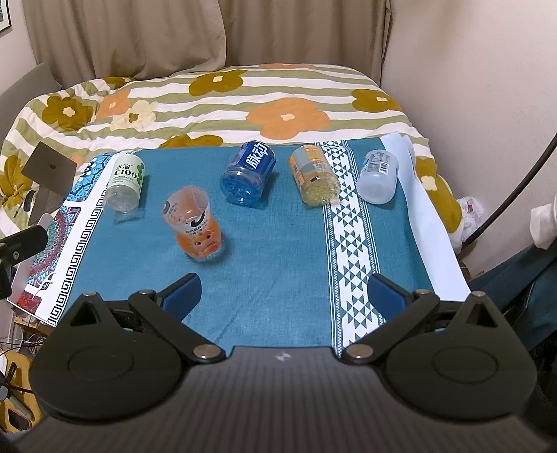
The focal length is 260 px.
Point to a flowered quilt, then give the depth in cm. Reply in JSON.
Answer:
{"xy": [215, 101], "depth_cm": 97.2}

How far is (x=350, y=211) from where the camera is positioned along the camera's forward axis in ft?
1.274

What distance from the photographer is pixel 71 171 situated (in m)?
0.752

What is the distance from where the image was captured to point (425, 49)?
0.831 metres

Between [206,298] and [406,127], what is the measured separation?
818 millimetres

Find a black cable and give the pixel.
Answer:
(518,191)

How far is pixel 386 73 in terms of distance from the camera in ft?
4.061

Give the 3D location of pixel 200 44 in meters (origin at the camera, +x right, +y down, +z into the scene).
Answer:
(-0.447, -0.936, 1.158)

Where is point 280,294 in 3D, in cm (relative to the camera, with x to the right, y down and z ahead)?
(-0.1, 9.9, 30.9)

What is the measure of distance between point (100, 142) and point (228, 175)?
86.2cm

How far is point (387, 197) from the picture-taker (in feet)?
1.220

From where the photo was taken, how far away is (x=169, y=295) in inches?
3.86

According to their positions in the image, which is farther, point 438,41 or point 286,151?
point 438,41

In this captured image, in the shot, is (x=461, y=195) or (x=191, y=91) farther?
(x=191, y=91)

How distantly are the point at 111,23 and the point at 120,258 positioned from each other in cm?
153.8

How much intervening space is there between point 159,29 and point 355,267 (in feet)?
5.039

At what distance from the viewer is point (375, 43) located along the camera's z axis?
118.0cm

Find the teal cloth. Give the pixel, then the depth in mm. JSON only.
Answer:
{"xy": [271, 257], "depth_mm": 342}

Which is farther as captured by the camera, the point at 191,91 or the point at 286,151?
the point at 191,91

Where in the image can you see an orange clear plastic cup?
(192, 223)

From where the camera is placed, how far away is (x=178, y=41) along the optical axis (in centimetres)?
113.4
